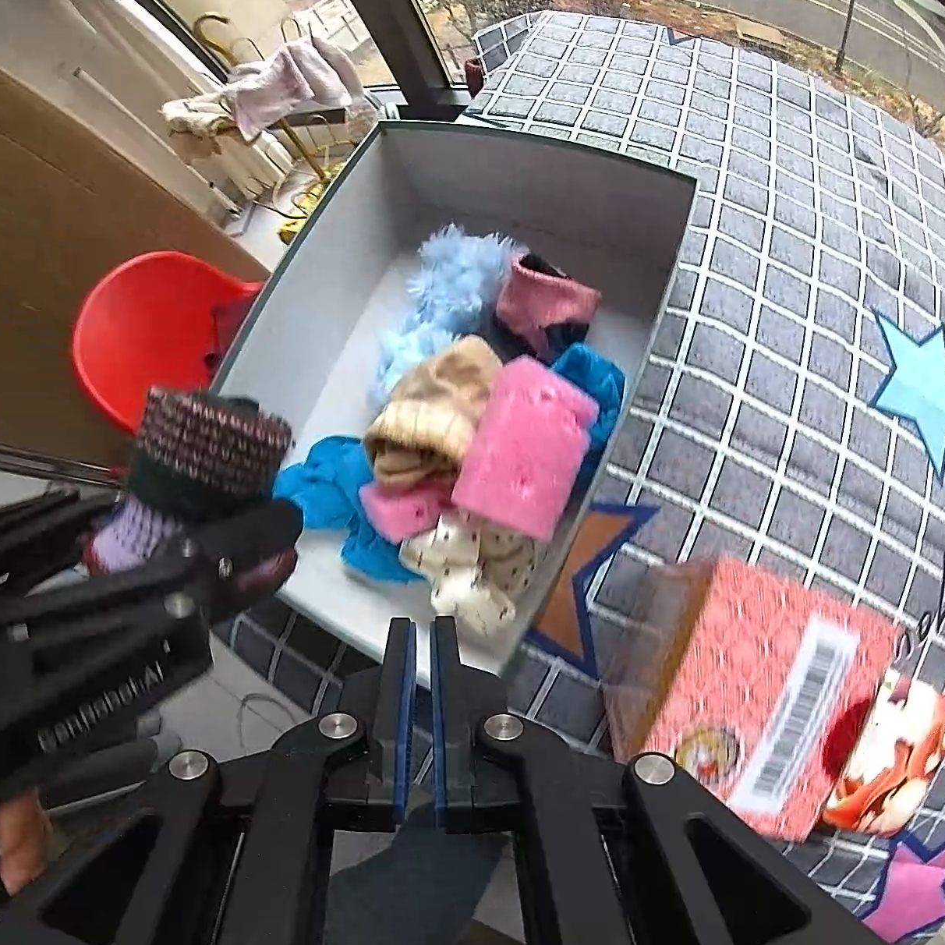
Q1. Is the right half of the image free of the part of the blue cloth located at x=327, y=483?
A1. yes

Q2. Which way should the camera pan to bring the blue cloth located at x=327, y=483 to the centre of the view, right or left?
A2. left

